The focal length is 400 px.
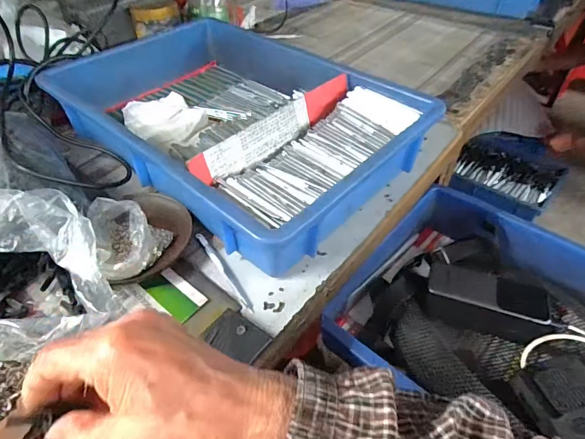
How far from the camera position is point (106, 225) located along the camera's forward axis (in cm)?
39.2

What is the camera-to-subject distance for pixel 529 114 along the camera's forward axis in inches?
61.38

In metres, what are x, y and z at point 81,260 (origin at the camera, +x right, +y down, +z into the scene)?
(-0.177, 0.035, 0.334)

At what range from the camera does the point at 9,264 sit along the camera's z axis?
358 mm

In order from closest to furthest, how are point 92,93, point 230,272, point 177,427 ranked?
point 177,427, point 230,272, point 92,93

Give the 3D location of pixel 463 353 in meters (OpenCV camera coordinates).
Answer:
(0.199, 0.156, 0.462)

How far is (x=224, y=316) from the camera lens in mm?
332

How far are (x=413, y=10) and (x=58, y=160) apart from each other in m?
0.818

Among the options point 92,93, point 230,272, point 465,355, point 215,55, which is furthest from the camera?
point 215,55

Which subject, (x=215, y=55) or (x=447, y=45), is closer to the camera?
(x=215, y=55)

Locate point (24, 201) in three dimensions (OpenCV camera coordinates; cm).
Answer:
(-22.9, -1.6, 33.9)

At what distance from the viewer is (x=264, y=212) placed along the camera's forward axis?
370mm

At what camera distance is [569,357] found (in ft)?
1.330

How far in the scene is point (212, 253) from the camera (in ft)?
1.285

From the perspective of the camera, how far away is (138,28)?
625 mm

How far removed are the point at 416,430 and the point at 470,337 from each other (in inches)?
11.90

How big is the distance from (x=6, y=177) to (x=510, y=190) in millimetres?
1404

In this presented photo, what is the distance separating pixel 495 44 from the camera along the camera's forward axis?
770mm

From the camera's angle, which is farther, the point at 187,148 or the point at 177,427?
the point at 187,148

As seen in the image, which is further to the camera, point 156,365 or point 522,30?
point 522,30

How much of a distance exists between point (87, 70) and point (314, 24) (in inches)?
18.91

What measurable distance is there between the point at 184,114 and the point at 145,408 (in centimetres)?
43.8
